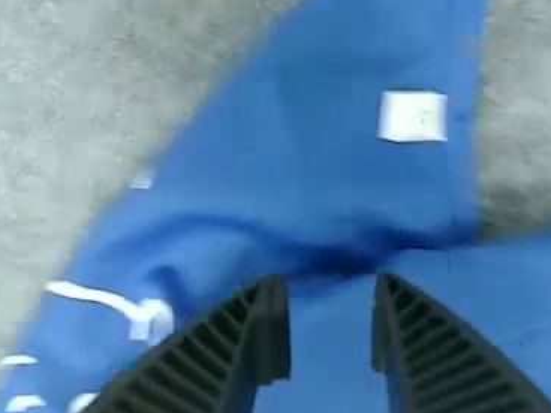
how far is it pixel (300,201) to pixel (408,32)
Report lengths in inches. Approximately 2.4 inches.
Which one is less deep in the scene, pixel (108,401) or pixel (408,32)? It looks like pixel (108,401) is nearer.
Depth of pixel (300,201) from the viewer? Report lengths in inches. 8.0 inches.
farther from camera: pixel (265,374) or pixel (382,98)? I'd go with pixel (382,98).
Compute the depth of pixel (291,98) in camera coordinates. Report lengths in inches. 8.2 inches or so.
